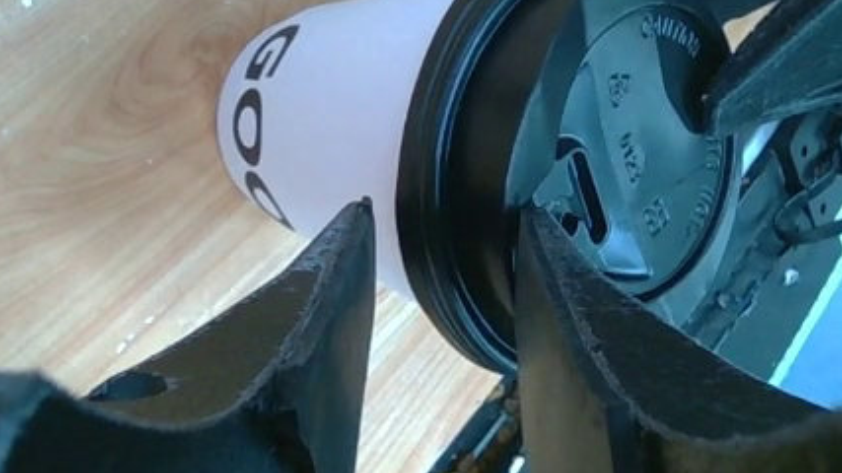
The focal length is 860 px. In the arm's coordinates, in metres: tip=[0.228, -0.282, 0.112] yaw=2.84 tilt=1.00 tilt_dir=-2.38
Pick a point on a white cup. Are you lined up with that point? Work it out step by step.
White cup: at (316, 95)
Where the gripper would land, going straight down: (443, 222)
Error right in the picture ≈ 0.002 m
Error up in the picture ≈ 0.021 m
Picture right, in the arm's axes = (cos(yaw), sin(yaw)) = (cos(2.84), sin(2.84)) = (-0.955, 0.297)
Picture up, in the arm's axes = (-sin(yaw), cos(yaw)) = (-0.297, -0.955)
Move = error right × picture right + error up × picture up = 0.002 × (-0.955, 0.297) + 0.021 × (-0.297, -0.955) = (-0.008, -0.019) m
Target = tip + move = (0.228, -0.282) + (-0.008, -0.019) = (0.220, -0.301) m
Length of the move = √((-0.008)² + (-0.019)²) = 0.021 m
Lined up (within 0.02 m)? 0.021 ≥ 0.02, so no
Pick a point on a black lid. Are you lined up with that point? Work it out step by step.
Black lid: at (578, 50)
Where the gripper would land, going straight down: (443, 222)
Error right in the picture ≈ 0.020 m
Error up in the picture ≈ 0.031 m
Picture right, in the arm's axes = (cos(yaw), sin(yaw)) = (cos(2.84), sin(2.84)) = (-0.955, 0.297)
Picture up, in the arm's axes = (-sin(yaw), cos(yaw)) = (-0.297, -0.955)
Move = error right × picture right + error up × picture up = 0.020 × (-0.955, 0.297) + 0.031 × (-0.297, -0.955) = (-0.028, -0.024) m
Target = tip + move = (0.228, -0.282) + (-0.028, -0.024) = (0.200, -0.306) m
Length of the move = √((-0.028)² + (-0.024)²) = 0.037 m
Lined up (within 0.02 m)? 0.037 ≥ 0.02, so no
